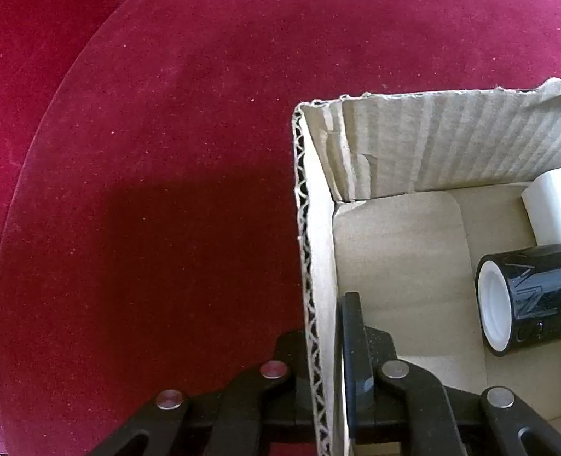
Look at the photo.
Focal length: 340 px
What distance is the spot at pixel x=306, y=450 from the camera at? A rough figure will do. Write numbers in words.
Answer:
Twelve centimetres
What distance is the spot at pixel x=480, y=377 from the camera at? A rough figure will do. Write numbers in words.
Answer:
Eleven centimetres
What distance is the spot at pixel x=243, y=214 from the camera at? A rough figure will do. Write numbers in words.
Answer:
Fifteen centimetres
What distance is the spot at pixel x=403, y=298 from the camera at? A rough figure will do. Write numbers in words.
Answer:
Twelve centimetres
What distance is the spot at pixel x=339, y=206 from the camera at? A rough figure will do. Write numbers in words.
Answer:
Fourteen centimetres
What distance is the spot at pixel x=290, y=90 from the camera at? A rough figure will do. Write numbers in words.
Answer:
Seventeen centimetres
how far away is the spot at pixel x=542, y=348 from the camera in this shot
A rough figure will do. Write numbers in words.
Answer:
Ten centimetres
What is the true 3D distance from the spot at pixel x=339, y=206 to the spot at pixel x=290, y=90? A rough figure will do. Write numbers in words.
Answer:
Eight centimetres
